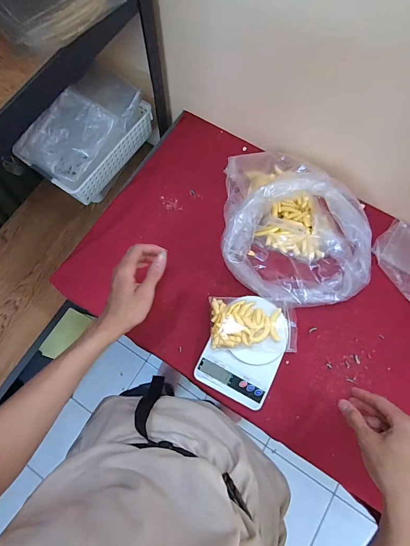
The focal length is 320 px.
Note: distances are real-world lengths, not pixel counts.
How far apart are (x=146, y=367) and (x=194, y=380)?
91.2 cm

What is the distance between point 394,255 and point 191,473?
561mm

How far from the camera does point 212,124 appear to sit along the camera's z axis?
71.4cm

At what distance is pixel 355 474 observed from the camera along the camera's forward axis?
54.7 cm

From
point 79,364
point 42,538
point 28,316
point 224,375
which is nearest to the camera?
point 42,538

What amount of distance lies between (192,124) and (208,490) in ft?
2.227

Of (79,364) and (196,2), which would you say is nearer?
(79,364)

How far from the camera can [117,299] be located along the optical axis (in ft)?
1.500

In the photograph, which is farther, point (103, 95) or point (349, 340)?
point (103, 95)

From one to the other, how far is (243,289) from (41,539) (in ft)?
1.509

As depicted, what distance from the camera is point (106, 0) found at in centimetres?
40.7

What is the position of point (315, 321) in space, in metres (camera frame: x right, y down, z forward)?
(0.206, 0.089, 0.620)

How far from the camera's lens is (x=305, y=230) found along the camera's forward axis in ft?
2.108

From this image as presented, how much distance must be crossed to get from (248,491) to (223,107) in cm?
69.9

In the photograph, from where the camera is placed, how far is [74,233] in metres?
0.870

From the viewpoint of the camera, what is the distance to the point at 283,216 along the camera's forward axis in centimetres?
65.9

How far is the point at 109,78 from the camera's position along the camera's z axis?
66.3 cm

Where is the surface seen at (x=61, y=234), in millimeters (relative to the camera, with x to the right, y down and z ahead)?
(-404, -110, 858)

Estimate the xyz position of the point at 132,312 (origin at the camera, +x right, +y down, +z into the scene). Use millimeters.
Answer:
(-107, 56, 456)

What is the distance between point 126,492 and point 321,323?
436 mm

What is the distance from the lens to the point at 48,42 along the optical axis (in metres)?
0.390

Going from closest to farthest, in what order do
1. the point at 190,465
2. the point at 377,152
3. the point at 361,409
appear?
the point at 190,465
the point at 361,409
the point at 377,152

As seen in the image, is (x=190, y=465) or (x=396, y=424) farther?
(x=396, y=424)
